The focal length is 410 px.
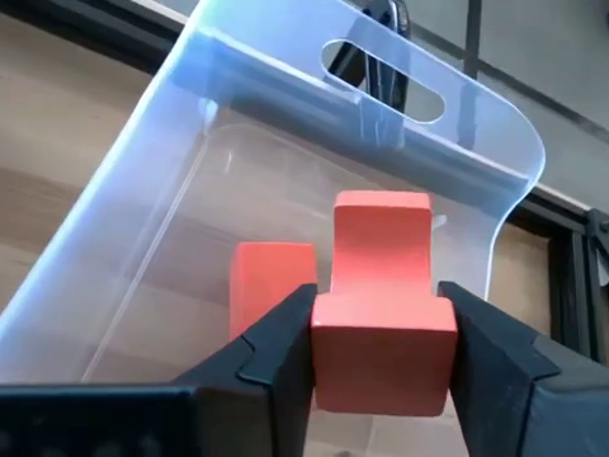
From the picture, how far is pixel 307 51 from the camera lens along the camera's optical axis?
0.18 meters

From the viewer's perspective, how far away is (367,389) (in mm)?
91

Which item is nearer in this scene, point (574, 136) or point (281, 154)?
point (281, 154)

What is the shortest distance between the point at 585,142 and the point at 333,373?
2500 mm

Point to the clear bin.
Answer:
(245, 89)

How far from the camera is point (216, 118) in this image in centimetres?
21.0

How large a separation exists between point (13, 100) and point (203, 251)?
0.10 m

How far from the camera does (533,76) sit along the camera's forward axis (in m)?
2.09

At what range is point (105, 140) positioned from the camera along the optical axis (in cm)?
19.1

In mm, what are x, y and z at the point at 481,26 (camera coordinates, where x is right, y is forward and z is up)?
(931, 2084, 1065)

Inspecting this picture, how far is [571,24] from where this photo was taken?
242.0 cm

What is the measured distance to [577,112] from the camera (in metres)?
2.12

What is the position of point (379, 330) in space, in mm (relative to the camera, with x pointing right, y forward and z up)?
(15, 82, -21)

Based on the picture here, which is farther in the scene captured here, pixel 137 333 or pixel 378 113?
pixel 378 113

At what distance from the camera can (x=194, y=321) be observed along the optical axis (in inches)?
6.91

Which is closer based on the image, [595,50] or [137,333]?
[137,333]

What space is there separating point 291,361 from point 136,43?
0.593 ft

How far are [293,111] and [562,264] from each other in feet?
0.62
